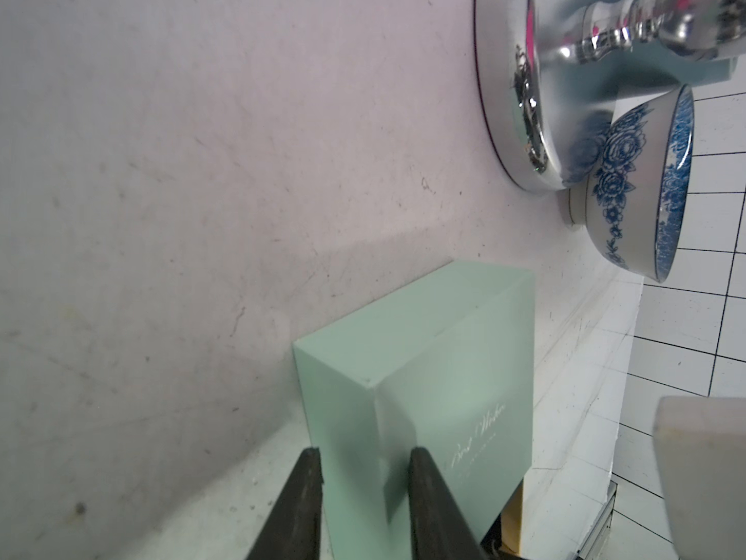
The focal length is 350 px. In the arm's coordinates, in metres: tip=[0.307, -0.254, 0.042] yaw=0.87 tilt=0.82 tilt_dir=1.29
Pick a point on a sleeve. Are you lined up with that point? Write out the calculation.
Sleeve: pixel (433, 358)
Spot straight below the gripper: (345, 459)
Error right in the image ≈ 0.019 m
Error up in the image ≈ 0.027 m
Image right, in the arm's axes = (cos(yaw), sin(yaw)) = (cos(0.87), sin(0.87)) = (0.645, 0.764)
Image up, in the arm's axes = (-sin(yaw), cos(yaw)) = (-0.764, 0.645)
Move = error right · image right + error up · image up = 0.019 · (0.645, 0.764) + 0.027 · (-0.764, 0.645) = (-0.008, 0.032) m
Goal = tip + move = (0.307, -0.254) + (-0.008, 0.032) = (0.299, -0.222) m
Distance to move = √((-0.008)² + 0.032²) = 0.033 m
Lined up (within 0.02 m)? 0.033 ≥ 0.02, so no
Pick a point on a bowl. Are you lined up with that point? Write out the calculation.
Bowl: pixel (636, 187)
Spot straight below the gripper: (345, 459)
Error right in the image ≈ 0.206 m
Error up in the image ≈ 0.074 m
Image right, in the arm's axes = (cos(yaw), sin(yaw)) = (cos(0.87), sin(0.87)) = (0.645, 0.764)
Image up, in the arm's axes = (-sin(yaw), cos(yaw)) = (-0.764, 0.645)
Move = error right · image right + error up · image up = 0.206 · (0.645, 0.764) + 0.074 · (-0.764, 0.645) = (0.076, 0.205) m
Goal = tip + move = (0.307, -0.254) + (0.076, 0.205) = (0.383, -0.049) m
Distance to move = √(0.076² + 0.205²) = 0.219 m
Lined up (within 0.02 m)? 0.219 ≥ 0.02, so no
